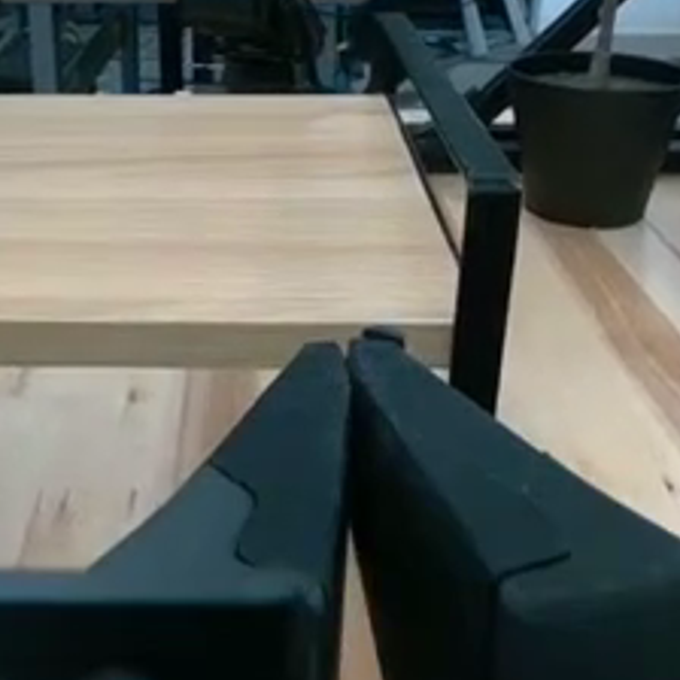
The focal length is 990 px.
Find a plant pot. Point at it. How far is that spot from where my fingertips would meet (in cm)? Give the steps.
Where the fingertips would meet: at (354, 385), depth ≈ 11.0 cm
Plant pot: at (596, 129), depth ≈ 62.1 cm
Ahead = object depth − fingertip depth = 62.1 − 11.0 = 51.1 cm
Right of the fingertips ≈ 20.1 cm
Down from the fingertips ≈ -7.2 cm
Total distance = √(ahead² + right² + down²) = √(51.1² + 20.1² + (-7.2)²) = 55.4 cm
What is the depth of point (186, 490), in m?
0.070
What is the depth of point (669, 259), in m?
0.598
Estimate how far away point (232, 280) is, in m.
0.218
